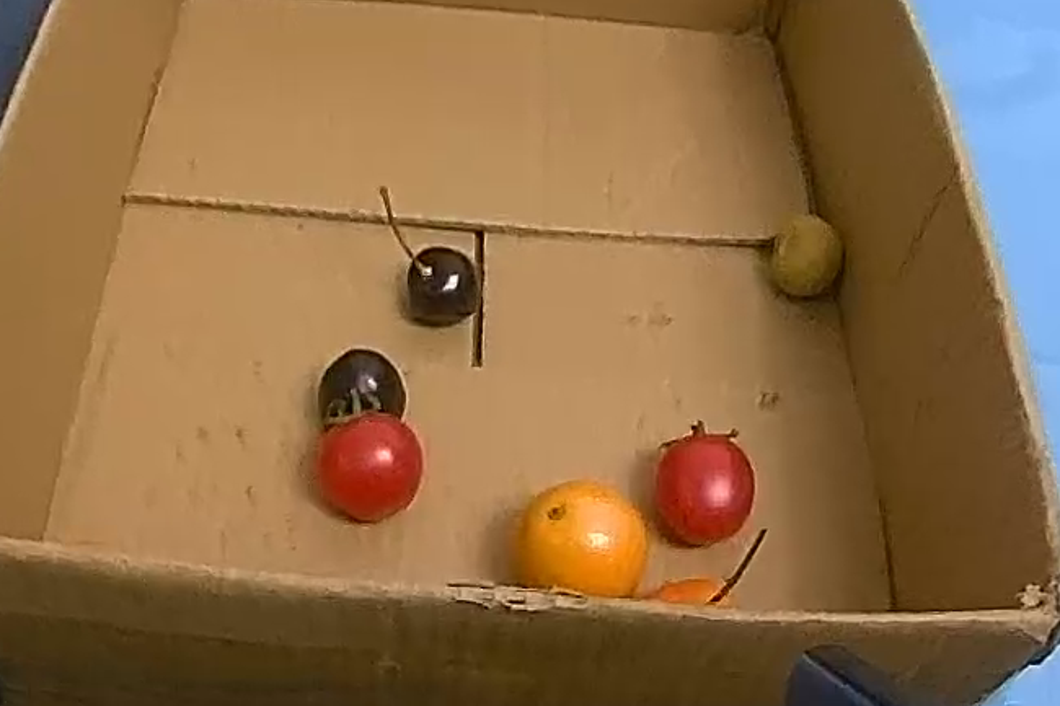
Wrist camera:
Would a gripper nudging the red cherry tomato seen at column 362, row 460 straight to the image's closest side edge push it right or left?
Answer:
Left
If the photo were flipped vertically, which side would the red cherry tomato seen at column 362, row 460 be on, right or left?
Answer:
Left
